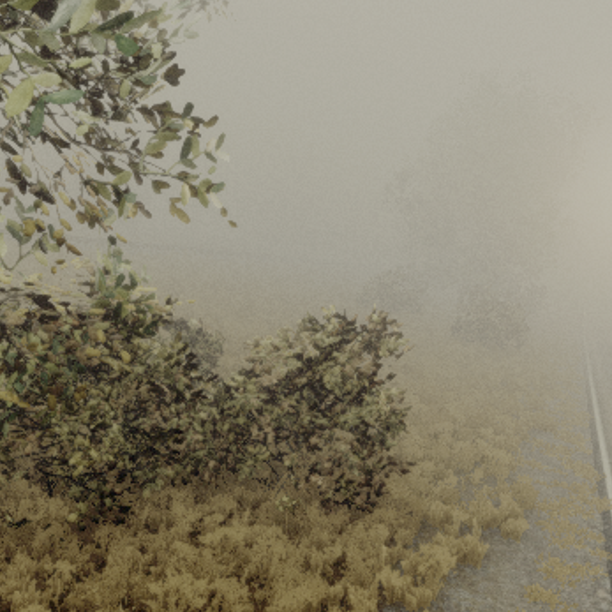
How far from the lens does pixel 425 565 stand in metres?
7.62

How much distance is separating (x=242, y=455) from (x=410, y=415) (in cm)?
696

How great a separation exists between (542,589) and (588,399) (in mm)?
17254

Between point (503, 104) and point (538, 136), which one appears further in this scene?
point (538, 136)

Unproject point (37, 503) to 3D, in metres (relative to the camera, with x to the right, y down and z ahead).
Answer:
(-3.75, 2.84, 8.14)

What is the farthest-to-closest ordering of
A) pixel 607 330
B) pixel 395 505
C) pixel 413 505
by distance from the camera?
pixel 607 330 > pixel 395 505 > pixel 413 505

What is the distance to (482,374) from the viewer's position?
23792 mm

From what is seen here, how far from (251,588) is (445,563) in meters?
2.78

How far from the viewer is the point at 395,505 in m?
10.4

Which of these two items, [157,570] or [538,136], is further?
[538,136]

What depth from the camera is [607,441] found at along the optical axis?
16527mm

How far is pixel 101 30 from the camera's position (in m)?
2.41

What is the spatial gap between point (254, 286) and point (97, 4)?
3368 cm

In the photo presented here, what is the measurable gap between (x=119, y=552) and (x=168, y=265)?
34.7 metres

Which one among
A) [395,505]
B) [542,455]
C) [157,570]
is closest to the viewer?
[157,570]

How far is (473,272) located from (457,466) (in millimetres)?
30367

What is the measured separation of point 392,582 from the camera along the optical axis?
738 centimetres

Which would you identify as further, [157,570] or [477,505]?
[477,505]

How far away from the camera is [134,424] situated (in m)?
8.52
